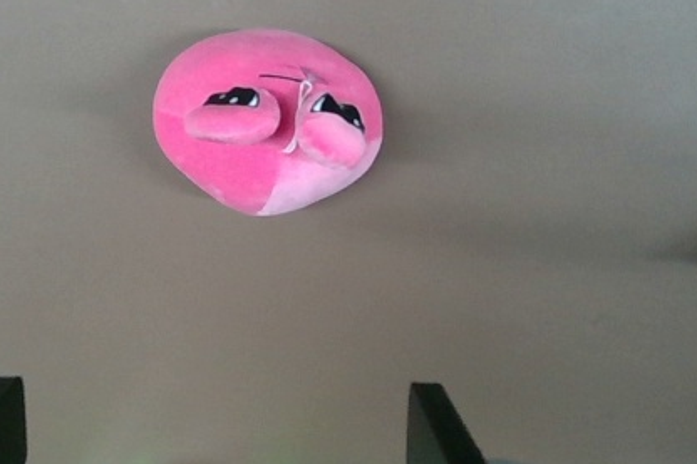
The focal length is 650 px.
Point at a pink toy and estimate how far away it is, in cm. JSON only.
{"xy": [265, 116], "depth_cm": 41.8}
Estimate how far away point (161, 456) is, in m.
0.704
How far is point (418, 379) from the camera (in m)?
0.661
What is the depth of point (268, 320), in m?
0.653
